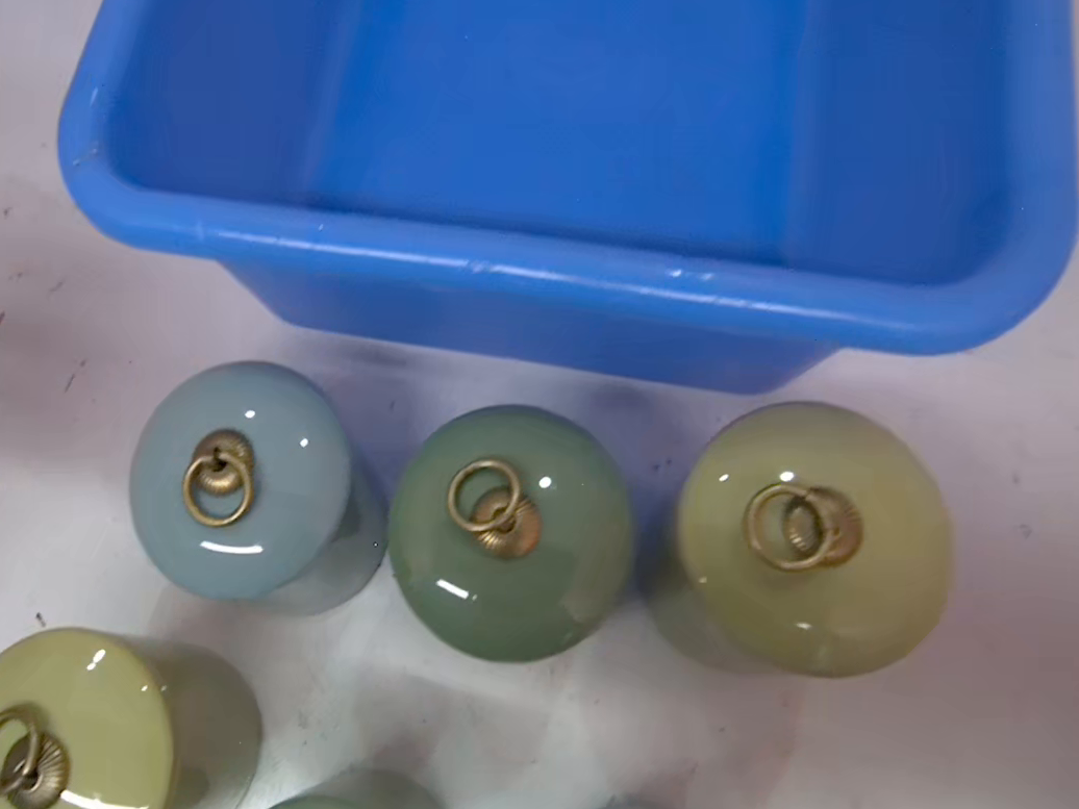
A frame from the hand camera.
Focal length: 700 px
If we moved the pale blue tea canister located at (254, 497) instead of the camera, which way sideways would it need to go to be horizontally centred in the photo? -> right
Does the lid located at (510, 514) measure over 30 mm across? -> yes
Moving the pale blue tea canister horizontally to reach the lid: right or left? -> right
